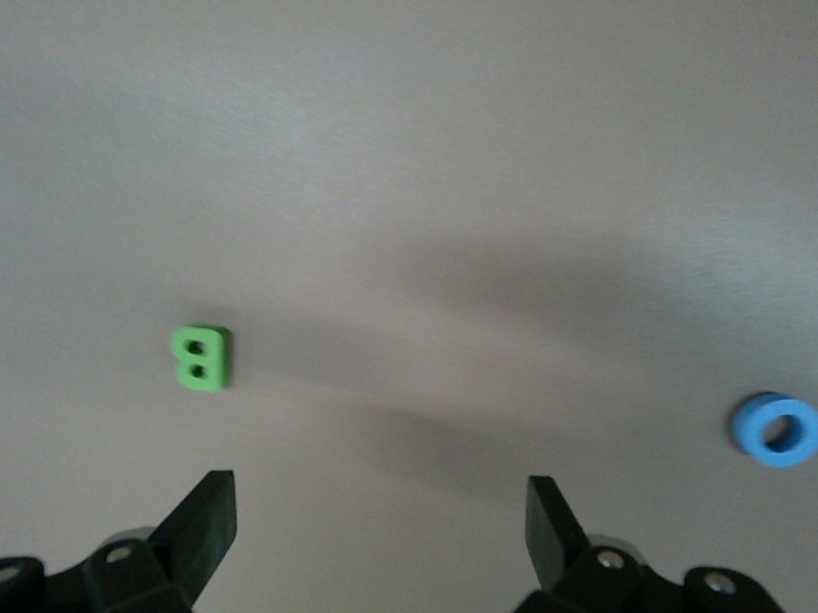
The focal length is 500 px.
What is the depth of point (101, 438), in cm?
25.9
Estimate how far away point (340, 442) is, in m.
0.25
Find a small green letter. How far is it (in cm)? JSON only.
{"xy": [200, 348], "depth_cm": 24.2}
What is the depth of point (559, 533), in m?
0.12
